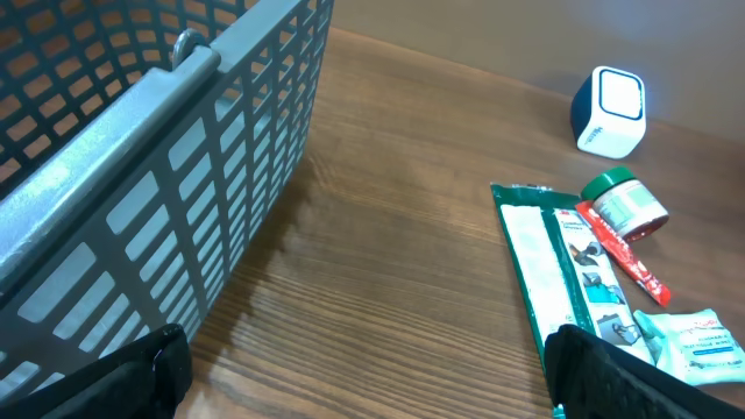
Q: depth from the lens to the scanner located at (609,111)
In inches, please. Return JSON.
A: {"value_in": 22.5}
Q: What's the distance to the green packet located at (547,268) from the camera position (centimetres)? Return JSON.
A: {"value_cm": 44.3}
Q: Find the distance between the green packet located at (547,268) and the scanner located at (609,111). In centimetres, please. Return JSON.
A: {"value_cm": 29.8}
